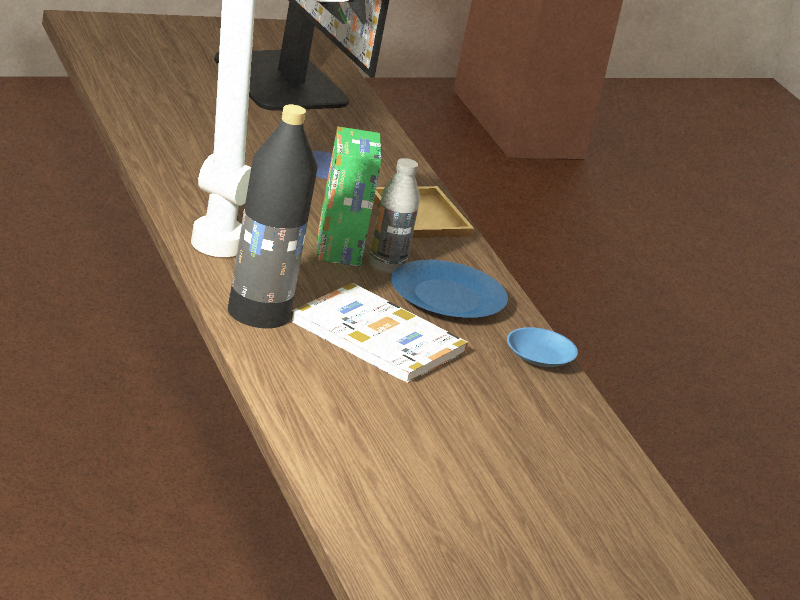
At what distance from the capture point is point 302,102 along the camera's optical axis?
13.113ft

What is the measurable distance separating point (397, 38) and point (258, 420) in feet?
11.19

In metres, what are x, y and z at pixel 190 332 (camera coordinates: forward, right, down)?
(5.032, -0.437, 0.068)

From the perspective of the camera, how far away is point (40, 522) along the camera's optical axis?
170.20 inches

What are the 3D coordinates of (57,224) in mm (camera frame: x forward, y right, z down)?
(5352, -759, -167)

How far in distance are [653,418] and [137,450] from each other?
44.71 inches

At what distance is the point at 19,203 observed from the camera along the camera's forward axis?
5408 millimetres

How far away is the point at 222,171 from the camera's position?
3420 mm

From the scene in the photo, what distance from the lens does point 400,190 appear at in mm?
3475

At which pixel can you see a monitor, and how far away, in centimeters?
(294, 65), 404.4 centimeters

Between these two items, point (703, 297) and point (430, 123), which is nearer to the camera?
point (703, 297)

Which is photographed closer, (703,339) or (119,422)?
(119,422)

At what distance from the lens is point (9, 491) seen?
439.2cm

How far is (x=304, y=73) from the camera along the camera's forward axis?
4062 mm

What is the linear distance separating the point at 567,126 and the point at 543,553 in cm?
328.1

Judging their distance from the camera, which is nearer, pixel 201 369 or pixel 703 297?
pixel 201 369

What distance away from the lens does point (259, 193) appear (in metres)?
3.23

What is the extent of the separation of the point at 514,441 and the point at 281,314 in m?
0.38
